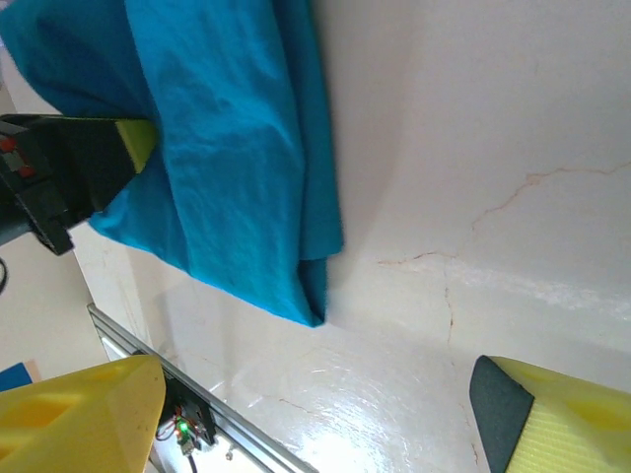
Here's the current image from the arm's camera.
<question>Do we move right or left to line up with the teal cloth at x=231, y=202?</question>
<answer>left</answer>
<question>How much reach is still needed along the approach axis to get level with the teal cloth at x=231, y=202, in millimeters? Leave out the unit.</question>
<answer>128</answer>
